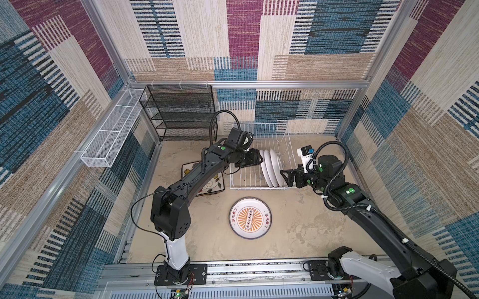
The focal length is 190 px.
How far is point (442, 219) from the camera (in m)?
0.629
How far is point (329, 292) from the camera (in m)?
0.712
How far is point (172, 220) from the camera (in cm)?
47.1
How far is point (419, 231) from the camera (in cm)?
71.8
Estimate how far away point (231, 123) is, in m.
1.182
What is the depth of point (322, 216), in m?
0.895
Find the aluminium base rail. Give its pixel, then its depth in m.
(281, 280), 0.742 m
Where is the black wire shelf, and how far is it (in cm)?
(178, 112), 111.3 cm
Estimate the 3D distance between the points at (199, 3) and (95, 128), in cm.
61.3
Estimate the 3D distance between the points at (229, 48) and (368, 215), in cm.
81.4
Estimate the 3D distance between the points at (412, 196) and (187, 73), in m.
1.104
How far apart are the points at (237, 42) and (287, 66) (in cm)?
26.0
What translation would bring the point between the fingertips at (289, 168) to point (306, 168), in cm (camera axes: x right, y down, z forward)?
3.0, -1.0, -11.2
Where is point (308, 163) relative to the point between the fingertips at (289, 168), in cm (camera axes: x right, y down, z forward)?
3.7, -2.7, -11.7
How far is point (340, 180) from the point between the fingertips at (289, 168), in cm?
22.7
